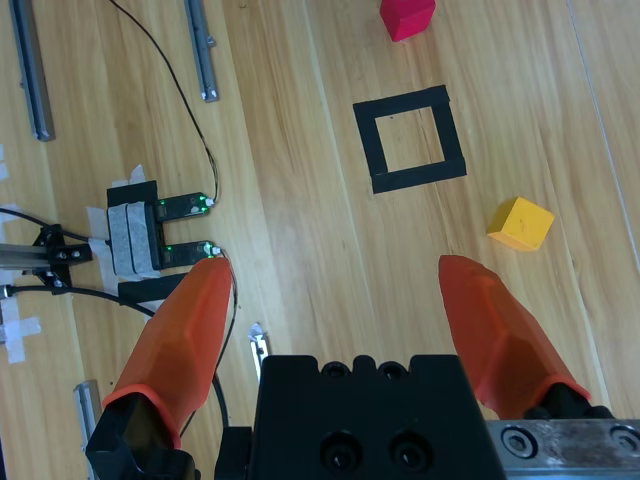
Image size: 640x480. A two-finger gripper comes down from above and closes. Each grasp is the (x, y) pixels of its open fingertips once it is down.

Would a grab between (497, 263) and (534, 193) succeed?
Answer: Yes

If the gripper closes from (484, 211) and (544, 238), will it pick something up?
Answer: Yes

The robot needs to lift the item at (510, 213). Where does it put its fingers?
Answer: [[497, 259], [531, 196]]

